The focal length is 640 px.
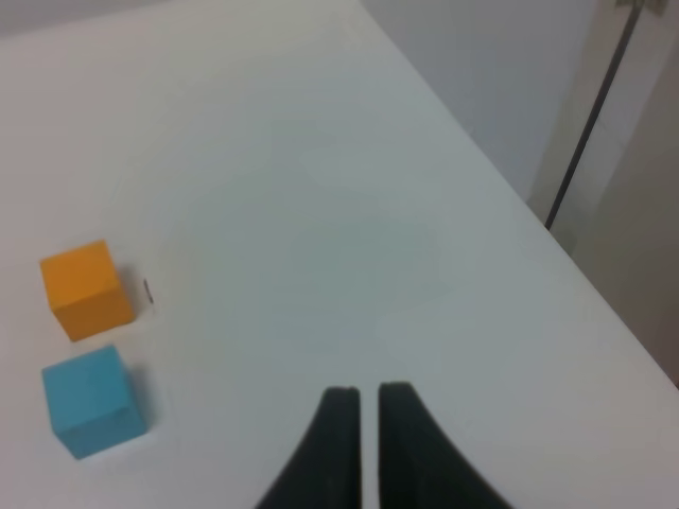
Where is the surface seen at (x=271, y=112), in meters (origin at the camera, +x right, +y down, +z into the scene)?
(-0.056, -0.125, 0.547)

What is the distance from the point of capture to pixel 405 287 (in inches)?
16.75

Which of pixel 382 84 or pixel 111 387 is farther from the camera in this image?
pixel 382 84

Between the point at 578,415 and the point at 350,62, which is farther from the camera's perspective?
the point at 350,62

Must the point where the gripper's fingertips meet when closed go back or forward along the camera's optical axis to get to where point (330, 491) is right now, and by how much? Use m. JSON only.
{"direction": "back", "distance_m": 0.038}

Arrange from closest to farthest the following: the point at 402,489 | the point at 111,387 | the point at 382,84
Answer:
the point at 402,489 → the point at 111,387 → the point at 382,84

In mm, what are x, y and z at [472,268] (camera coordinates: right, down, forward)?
(92, 7, 434)

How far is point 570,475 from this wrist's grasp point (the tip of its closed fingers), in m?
0.27

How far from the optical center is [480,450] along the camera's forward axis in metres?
0.35

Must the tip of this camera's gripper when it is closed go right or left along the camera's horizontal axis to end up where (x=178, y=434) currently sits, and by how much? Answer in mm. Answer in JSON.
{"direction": "left", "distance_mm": 94}

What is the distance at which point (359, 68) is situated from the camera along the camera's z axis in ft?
1.92

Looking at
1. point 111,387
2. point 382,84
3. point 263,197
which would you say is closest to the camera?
point 111,387

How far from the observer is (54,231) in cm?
46.7

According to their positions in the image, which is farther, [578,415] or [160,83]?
[160,83]

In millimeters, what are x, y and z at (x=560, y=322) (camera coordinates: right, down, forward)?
(141, 40, 405)

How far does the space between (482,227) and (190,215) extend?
0.21 meters

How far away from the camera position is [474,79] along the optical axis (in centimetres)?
51.1

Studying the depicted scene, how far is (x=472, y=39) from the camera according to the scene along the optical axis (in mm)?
497

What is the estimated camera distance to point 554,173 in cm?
46.2

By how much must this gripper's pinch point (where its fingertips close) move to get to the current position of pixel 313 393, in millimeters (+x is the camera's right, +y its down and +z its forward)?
(-19, 49, 258)

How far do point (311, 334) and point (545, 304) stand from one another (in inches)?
5.99

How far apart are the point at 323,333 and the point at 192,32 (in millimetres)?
375

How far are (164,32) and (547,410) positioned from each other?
0.50m

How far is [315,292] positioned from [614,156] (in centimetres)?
21.0

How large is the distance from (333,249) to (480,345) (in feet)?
0.40

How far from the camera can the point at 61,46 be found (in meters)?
0.62

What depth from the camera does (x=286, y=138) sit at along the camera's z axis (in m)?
0.53
